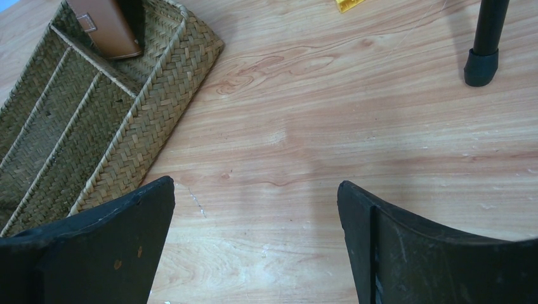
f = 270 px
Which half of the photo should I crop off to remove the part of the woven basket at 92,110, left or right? left
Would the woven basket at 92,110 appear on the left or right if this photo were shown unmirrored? left
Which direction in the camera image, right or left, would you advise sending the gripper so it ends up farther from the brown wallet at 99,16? right
